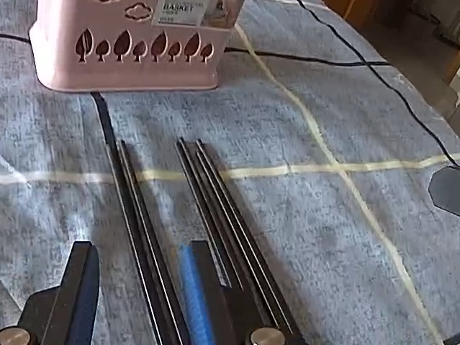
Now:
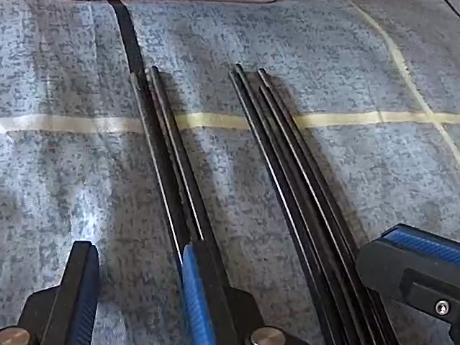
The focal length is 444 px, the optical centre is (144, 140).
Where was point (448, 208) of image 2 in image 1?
[343, 231]
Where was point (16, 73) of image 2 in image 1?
[31, 144]
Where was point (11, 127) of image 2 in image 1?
[30, 178]
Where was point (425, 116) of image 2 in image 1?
[330, 166]
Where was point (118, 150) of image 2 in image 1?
[98, 193]
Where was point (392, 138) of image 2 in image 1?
[298, 183]
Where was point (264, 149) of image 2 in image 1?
[195, 193]
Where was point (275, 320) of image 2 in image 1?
hidden
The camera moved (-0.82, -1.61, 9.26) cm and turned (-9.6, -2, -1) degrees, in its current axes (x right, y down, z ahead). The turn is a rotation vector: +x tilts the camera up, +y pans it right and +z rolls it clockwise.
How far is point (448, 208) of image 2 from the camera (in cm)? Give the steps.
Match in image 1: (343, 231)
Lens distortion: too large to triangulate
Depth ≈ 17.8 cm
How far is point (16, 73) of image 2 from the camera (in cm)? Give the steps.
Match in image 1: (31, 144)
Lens distortion: too large to triangulate
Depth ≈ 17.1 cm
